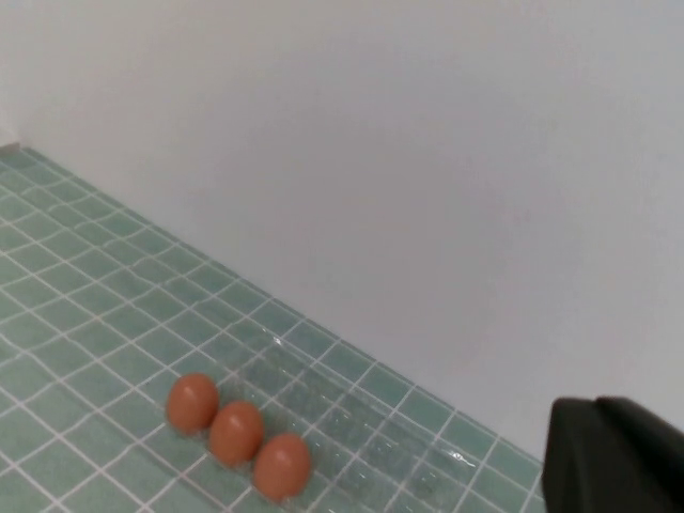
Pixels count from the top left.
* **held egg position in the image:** not in the image
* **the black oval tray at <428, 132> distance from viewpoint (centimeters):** not in view
